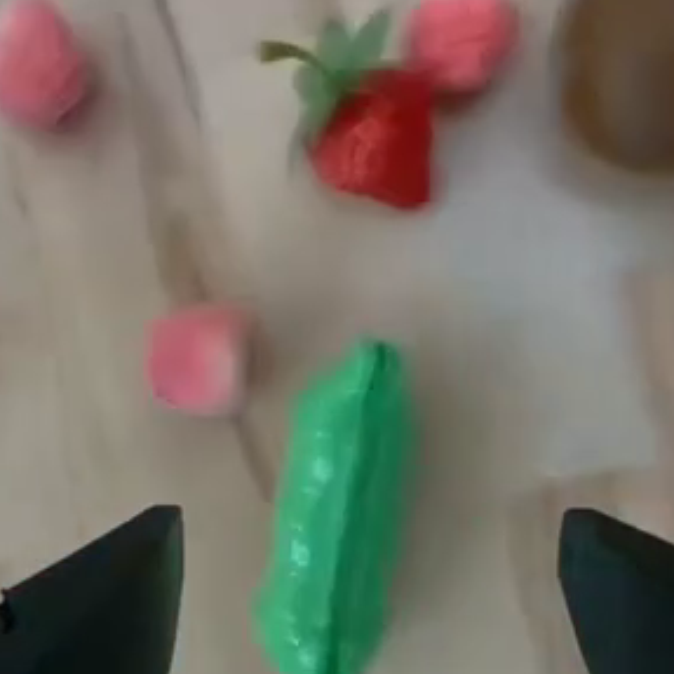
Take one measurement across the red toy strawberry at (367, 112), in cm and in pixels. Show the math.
Physical size ≈ 3.5 cm
Edges: (302, 142), (428, 86)
Size in the image = √((428 - 302)² + (142 - 86)²) = 138 px
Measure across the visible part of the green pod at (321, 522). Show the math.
Physical size ≈ 3.1 cm
Edges: (278, 514), (398, 537)
Size in the image = √((398 - 278)² + (537 - 514)²) = 122 px
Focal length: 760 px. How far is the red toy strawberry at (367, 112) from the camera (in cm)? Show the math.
Distance from the camera = focal length · physical size / size in the image = 760 · 3.5 / 138 = 19.3 cm
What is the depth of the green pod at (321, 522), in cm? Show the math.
Distance from the camera = focal length · physical size / size in the image = 760 · 3.1 / 122 = 19.3 cm
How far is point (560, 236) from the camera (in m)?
0.205
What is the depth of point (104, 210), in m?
0.228
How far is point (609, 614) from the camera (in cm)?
9.2
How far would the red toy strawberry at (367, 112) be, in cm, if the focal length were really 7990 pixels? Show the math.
Distance from the camera = focal length · physical size / size in the image = 7990 · 3.5 / 138 = 202.6 cm
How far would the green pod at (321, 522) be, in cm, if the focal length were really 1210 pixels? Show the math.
Distance from the camera = focal length · physical size / size in the image = 1210 · 3.1 / 122 = 30.7 cm
